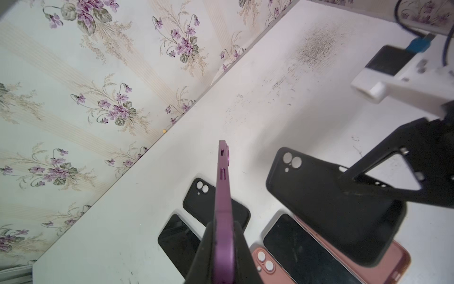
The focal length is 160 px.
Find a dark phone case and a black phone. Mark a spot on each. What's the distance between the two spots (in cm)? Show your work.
Dark phone case: at (358, 223), depth ≈ 16.2 cm
Black phone: at (178, 241), depth ≈ 34.8 cm
Gap across the image ≈ 26.9 cm
Depth gap = 34.8 − 16.2 = 18.6 cm
Straight-line distance = √(gap across the image² + depth gap²) = √(26.9² + 18.6²) = 32.7 cm
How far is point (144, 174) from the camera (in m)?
0.455
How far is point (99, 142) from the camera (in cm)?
41.1
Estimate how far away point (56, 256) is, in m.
0.452
